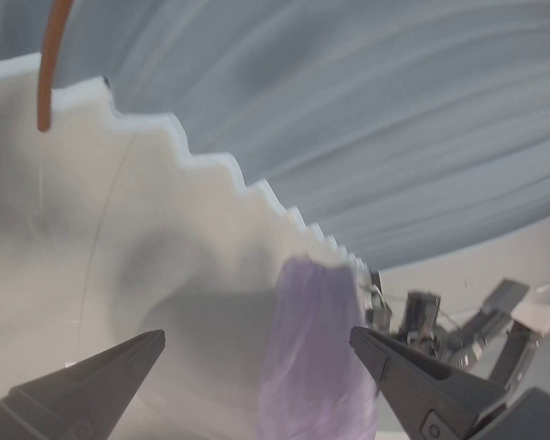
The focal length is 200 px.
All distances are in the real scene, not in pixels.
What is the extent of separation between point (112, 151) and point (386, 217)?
110.0 centimetres

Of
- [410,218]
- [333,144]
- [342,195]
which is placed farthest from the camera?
[410,218]

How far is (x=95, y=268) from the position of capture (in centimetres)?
25.7

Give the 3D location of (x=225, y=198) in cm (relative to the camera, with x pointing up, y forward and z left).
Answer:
(6.5, 58.8, 14.8)

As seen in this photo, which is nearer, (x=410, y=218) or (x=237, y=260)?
(x=237, y=260)

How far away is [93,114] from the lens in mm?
310

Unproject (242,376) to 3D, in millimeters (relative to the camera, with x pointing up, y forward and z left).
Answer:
(-403, 424, 77)

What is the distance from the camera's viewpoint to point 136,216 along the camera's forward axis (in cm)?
34.9

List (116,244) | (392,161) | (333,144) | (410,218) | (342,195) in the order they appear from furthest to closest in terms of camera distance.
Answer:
(410,218) → (342,195) → (392,161) → (333,144) → (116,244)

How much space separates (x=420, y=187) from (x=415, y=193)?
3.2cm

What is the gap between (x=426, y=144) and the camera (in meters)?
0.515

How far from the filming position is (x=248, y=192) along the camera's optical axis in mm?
695

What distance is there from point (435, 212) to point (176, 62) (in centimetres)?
120.4

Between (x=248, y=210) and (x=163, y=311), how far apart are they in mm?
415

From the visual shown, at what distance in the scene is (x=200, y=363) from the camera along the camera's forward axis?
1.155ft

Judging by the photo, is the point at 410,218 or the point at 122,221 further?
the point at 410,218

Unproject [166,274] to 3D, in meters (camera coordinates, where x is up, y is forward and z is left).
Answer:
(-0.111, 0.367, 0.224)

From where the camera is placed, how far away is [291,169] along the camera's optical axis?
705 millimetres

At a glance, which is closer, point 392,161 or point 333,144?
point 333,144

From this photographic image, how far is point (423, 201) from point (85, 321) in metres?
1.191

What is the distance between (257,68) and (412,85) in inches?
14.02

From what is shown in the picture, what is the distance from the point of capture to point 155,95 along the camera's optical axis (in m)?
0.347

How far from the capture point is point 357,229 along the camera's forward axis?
107.6 centimetres
